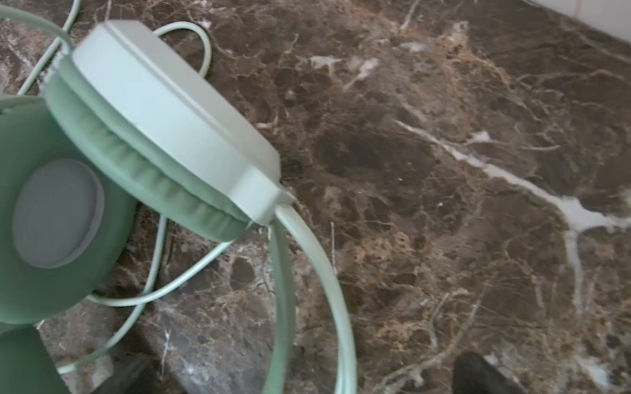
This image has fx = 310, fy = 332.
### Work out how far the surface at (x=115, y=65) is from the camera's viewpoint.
Approximately 10.3 centimetres

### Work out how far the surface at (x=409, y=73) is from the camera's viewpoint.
Approximately 19.1 centimetres

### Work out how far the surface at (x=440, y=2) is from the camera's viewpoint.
Approximately 19.8 centimetres

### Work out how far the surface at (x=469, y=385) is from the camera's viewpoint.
Approximately 8.9 centimetres

